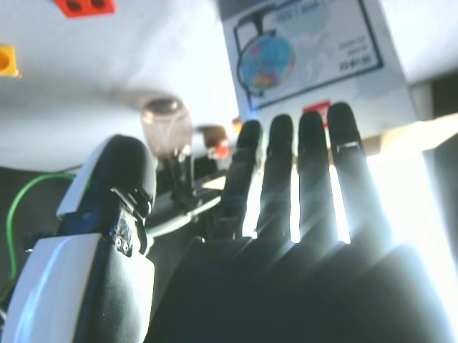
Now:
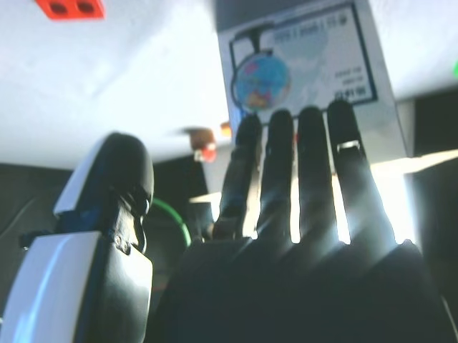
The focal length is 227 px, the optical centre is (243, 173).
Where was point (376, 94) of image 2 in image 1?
[381, 61]
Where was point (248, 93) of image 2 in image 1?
[254, 74]
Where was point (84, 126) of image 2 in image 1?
[103, 127]
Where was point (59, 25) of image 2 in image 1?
[75, 23]
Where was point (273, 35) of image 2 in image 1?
[276, 16]
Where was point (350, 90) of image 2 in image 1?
[355, 60]
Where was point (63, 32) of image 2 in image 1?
[80, 31]
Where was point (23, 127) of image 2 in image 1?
[48, 131]
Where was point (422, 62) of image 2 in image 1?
[434, 38]
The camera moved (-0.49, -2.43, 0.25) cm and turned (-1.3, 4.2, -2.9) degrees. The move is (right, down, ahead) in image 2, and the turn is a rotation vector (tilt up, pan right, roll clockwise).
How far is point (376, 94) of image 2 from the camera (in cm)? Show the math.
Match in image 1: (381, 61)
Lens distortion: too large to triangulate
Estimated depth ≈ 17.8 cm
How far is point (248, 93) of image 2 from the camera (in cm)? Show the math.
Match in image 1: (254, 74)
Lens distortion: small
With the camera's turn undone = (254, 74) rotated by (1.3, -4.2, 2.9) degrees = (243, 68)
Disparity in y = 68 − 93 = -25 px
Pixels from centre = 68 − 173 = -105 px
Depth = (focal length × move down − pixels from centre × move ahead) ÷ disparity = (227 × (-2.43) − (-105) × 0.25) ÷ (-25) = (-551.61 − (-26.25)) ÷ (-25) = -525.36 ÷ (-25) = 21.0 cm
